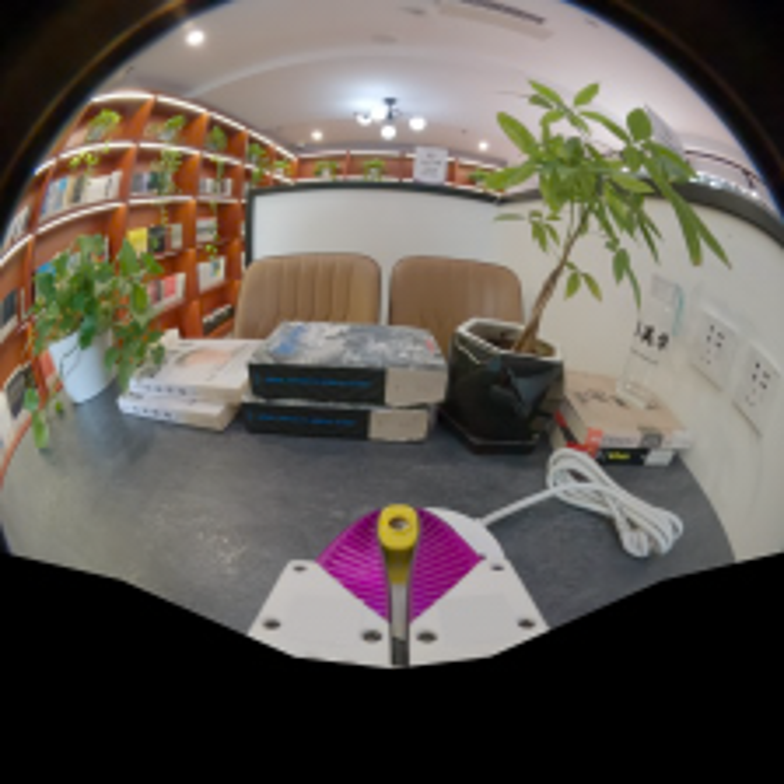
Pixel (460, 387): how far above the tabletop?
It's 6.7 centimeters up.
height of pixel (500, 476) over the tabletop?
It's 0.0 centimeters up.
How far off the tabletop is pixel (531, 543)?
It's 0.0 centimeters up.
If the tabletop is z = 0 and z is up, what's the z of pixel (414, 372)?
It's 8.1 centimeters up.
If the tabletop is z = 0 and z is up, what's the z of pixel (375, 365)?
It's 8.4 centimeters up.
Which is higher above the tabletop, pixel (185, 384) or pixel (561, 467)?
Pixel (185, 384) is higher.
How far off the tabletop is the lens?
The camera is at 21.1 centimeters.
